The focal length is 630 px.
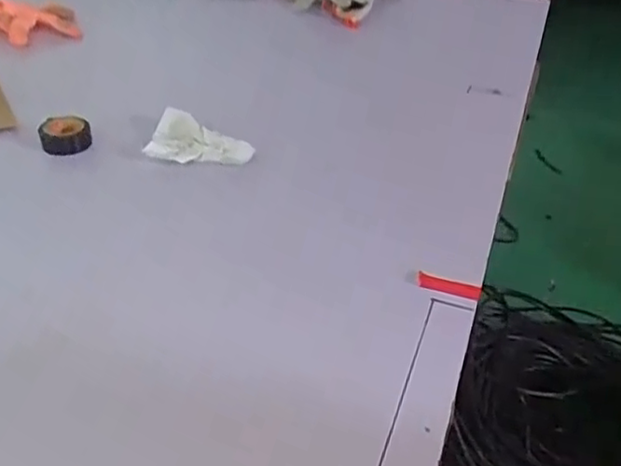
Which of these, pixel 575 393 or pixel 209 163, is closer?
pixel 209 163

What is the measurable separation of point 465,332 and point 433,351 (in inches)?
1.03

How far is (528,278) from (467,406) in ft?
2.493

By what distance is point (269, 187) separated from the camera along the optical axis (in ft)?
1.933

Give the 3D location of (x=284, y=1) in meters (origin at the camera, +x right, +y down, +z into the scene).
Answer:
(-0.040, -0.363, 0.993)

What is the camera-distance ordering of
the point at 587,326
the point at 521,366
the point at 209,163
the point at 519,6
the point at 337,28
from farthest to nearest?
the point at 587,326, the point at 521,366, the point at 519,6, the point at 337,28, the point at 209,163

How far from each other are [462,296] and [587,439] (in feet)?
2.833

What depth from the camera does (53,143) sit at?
1.950 feet

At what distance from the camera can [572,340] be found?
127.7 cm

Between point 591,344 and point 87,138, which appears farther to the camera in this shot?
point 591,344

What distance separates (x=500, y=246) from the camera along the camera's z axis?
175.3 cm

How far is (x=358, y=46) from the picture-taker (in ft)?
3.338

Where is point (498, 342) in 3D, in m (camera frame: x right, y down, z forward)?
(0.367, 0.214, 1.239)

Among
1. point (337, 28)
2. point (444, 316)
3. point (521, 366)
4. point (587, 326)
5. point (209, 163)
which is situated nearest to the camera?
point (444, 316)

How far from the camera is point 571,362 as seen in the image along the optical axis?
4.032ft

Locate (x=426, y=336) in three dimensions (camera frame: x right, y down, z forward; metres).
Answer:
(0.081, 0.072, 0.441)

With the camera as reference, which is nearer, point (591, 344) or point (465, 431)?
point (465, 431)

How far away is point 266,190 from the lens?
1.925ft

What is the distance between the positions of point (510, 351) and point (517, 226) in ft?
1.956

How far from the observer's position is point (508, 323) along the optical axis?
4.251ft

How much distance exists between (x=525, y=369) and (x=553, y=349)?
3.56 inches

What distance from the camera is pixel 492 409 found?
116.2cm

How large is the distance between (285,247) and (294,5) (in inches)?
21.18
